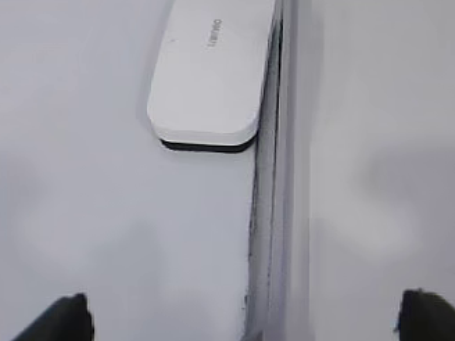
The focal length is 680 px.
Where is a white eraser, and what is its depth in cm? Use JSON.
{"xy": [204, 104], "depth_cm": 36.9}
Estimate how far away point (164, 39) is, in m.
0.396
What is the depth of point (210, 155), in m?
0.386
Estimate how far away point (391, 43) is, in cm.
44.3
